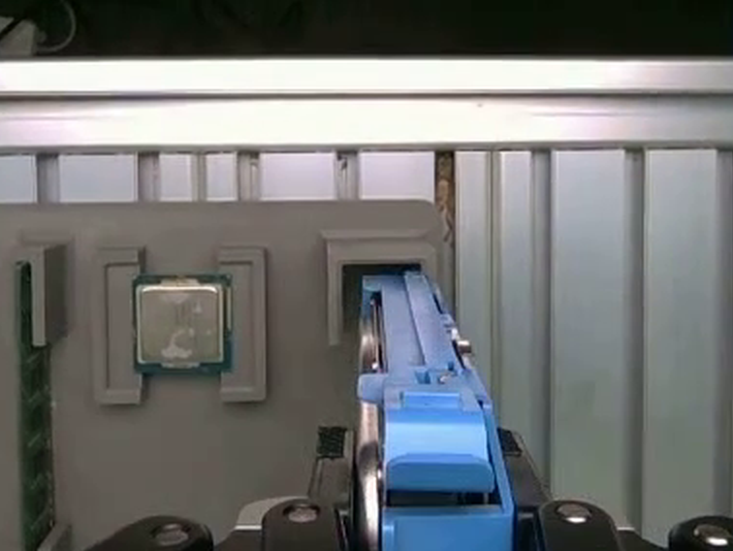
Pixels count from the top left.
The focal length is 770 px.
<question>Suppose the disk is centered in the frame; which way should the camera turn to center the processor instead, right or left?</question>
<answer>left</answer>
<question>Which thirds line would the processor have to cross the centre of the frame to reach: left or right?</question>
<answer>right</answer>
